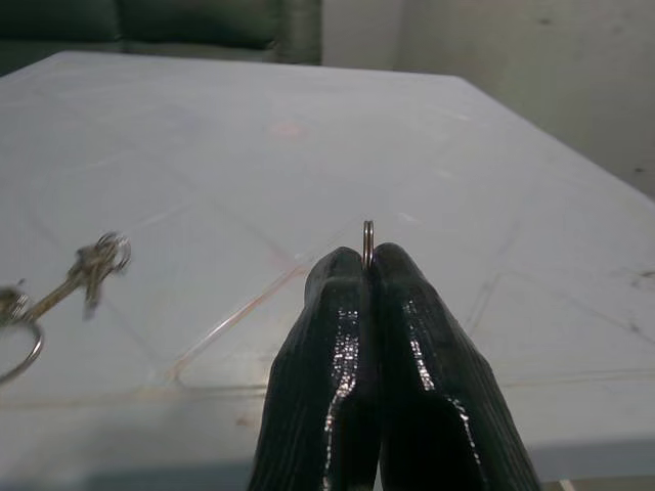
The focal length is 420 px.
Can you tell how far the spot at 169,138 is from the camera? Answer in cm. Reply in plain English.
The scene depth at the spot at 169,138 is 43.4 cm.

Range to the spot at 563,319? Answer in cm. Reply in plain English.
Relative to the camera, the spot at 563,319 sits at a depth of 25.0 cm.

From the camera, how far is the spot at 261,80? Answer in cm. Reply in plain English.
The spot at 261,80 has a depth from the camera of 84.6 cm.

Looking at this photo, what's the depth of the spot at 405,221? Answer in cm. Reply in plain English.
The depth of the spot at 405,221 is 33.3 cm.

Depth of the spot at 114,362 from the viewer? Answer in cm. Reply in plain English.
Looking through the camera, the spot at 114,362 is about 19.2 cm away.

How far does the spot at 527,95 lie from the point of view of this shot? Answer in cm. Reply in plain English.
Looking through the camera, the spot at 527,95 is about 92.8 cm away.

